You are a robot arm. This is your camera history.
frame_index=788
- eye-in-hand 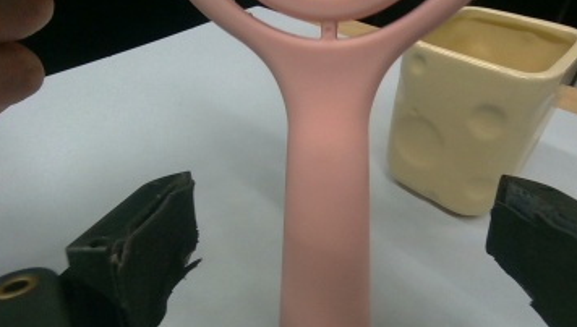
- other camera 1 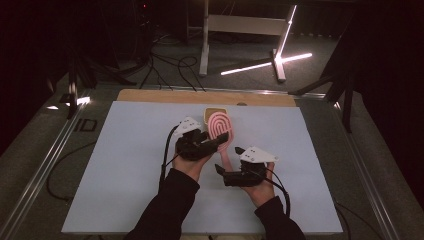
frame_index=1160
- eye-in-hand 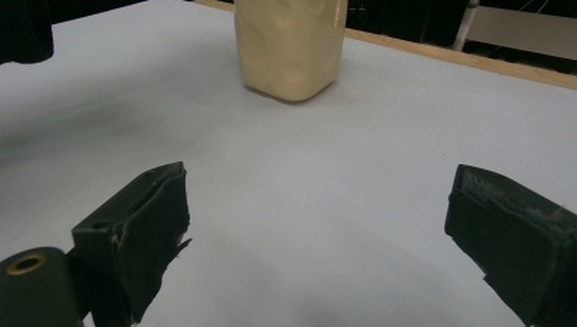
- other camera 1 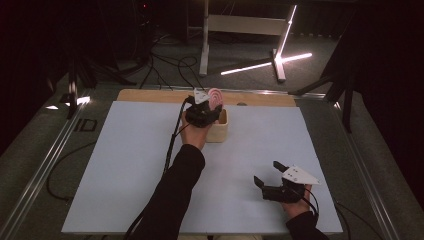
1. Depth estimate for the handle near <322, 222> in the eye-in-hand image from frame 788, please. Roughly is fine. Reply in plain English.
Depth: 10 centimeters.
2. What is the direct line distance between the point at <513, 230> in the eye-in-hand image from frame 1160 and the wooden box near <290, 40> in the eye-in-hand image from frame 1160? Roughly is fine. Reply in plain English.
The distance is about 22 centimeters.
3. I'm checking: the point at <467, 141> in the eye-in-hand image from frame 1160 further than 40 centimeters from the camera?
No
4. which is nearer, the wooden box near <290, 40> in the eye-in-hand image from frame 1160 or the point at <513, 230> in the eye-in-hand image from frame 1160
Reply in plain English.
I'd say the point at <513, 230> in the eye-in-hand image from frame 1160.
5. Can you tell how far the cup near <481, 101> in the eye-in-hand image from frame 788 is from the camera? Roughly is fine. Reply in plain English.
18 centimeters from the camera.
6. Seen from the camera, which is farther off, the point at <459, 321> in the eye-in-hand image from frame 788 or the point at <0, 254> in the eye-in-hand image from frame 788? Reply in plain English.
The point at <0, 254> in the eye-in-hand image from frame 788.
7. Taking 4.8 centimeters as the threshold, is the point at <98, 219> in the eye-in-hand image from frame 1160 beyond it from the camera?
Yes
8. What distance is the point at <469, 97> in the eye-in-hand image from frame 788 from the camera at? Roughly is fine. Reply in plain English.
Around 18 centimeters.
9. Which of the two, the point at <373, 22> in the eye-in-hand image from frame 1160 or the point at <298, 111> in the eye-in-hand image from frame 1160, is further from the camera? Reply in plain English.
the point at <373, 22> in the eye-in-hand image from frame 1160
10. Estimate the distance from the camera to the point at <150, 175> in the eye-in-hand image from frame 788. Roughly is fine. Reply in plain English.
Its depth is about 29 centimeters.
